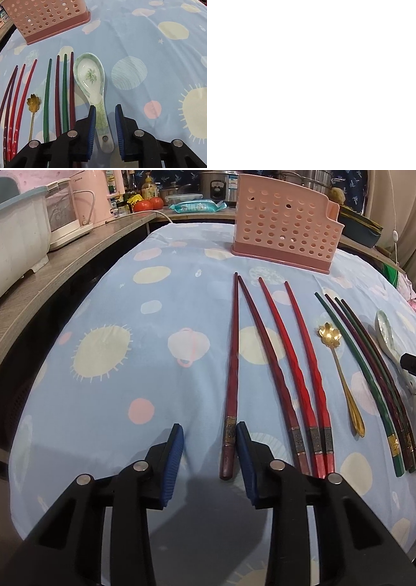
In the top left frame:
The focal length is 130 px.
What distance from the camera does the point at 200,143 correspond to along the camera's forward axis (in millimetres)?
91

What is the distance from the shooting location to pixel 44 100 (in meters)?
0.17

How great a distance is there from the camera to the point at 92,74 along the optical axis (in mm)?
169

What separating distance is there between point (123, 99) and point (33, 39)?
0.912 feet

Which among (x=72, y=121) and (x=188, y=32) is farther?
(x=188, y=32)

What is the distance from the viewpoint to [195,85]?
0.12 meters

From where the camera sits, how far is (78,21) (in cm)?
25.8

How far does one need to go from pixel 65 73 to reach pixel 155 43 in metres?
0.14

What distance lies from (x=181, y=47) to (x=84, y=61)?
0.14m

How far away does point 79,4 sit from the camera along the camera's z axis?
0.23 metres

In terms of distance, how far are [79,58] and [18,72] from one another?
16.3 cm

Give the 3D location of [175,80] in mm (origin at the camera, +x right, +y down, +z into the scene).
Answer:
(85, -4, 134)

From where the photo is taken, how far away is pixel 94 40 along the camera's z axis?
209 millimetres

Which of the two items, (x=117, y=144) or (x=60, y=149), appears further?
(x=117, y=144)

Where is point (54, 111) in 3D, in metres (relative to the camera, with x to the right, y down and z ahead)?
(-0.066, 0.037, 0.160)

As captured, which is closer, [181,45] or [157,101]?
[157,101]

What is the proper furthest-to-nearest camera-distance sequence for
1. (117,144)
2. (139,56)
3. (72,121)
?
(139,56) > (72,121) > (117,144)

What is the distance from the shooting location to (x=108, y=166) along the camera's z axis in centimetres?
10.9

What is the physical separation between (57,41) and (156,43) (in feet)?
0.64

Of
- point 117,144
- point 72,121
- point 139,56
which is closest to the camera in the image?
point 117,144

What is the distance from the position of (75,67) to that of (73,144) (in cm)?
12.6

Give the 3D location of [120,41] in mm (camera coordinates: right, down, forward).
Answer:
(27, -67, 190)

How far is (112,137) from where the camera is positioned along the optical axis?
124mm
